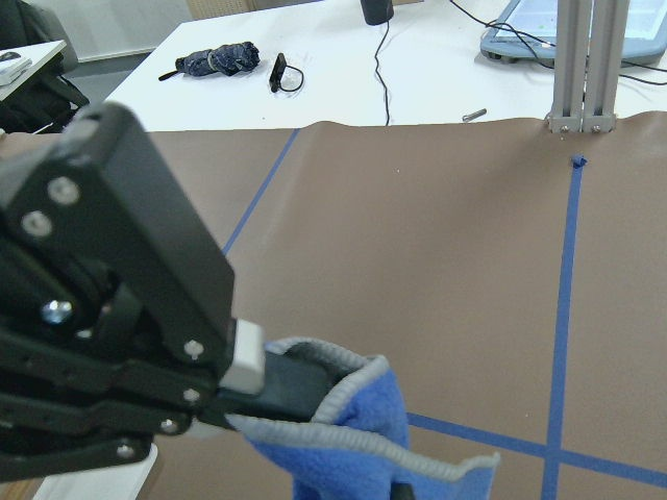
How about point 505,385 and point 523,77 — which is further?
point 523,77

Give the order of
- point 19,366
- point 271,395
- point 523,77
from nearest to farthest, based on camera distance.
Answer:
1. point 19,366
2. point 271,395
3. point 523,77

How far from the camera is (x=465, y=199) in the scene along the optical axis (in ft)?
1.824

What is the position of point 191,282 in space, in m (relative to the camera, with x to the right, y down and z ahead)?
(-0.037, 0.009, 0.129)

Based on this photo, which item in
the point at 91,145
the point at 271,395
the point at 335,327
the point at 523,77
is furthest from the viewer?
the point at 523,77

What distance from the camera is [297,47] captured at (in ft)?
3.191

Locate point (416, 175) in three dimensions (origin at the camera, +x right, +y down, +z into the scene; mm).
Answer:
(106, -93, 605)

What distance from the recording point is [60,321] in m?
0.127

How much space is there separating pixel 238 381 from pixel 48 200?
0.073m

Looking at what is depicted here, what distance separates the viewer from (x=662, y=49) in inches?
24.87

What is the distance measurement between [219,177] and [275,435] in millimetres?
616

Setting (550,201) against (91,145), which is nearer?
(91,145)

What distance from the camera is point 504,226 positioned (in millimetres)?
516

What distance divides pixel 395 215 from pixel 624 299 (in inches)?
9.80

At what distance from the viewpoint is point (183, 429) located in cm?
15.0

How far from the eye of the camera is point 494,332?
0.440 meters

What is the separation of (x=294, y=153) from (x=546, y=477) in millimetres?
514

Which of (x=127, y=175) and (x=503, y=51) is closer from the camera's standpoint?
(x=127, y=175)

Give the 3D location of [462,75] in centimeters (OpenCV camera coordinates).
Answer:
(20.4, -27.2, 75.5)

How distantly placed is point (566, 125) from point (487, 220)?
16.8 centimetres

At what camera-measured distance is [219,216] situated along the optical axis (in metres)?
0.658

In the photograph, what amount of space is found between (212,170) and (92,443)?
626 millimetres

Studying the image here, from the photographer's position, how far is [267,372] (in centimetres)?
15.3
